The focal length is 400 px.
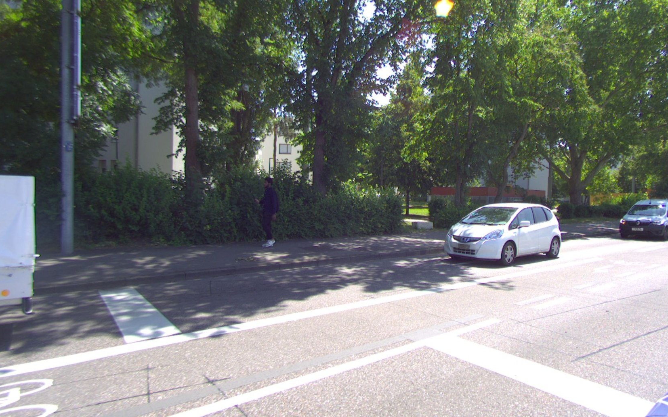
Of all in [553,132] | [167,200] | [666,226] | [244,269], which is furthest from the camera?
[553,132]

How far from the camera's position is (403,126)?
2977 cm

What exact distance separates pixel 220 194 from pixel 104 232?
12.2ft

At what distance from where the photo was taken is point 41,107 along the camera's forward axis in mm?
11331

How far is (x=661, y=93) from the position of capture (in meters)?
29.9

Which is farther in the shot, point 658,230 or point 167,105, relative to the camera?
point 658,230

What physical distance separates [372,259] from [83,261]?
6.38 meters

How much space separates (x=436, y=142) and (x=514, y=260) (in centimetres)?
1262

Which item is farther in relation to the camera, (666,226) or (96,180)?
(666,226)

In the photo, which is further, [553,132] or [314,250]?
[553,132]

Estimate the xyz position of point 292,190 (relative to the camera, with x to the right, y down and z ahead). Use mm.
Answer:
(-1523, -624, 14746)

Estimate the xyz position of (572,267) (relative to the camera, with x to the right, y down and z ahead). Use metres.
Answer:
(5.66, 1.34, 9.34)

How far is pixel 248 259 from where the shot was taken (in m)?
9.09

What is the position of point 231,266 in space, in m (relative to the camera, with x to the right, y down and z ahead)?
(-2.10, 1.15, 8.38)

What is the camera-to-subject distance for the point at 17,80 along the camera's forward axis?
9303mm

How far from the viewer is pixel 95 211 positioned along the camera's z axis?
9654 mm

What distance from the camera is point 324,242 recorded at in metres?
12.0

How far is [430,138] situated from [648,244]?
9.87 metres

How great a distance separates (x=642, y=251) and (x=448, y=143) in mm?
9213

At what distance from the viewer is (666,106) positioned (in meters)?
27.6

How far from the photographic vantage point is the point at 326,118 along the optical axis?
14.9m

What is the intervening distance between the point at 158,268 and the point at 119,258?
4.34ft

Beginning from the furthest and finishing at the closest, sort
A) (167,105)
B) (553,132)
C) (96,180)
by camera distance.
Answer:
(553,132)
(167,105)
(96,180)
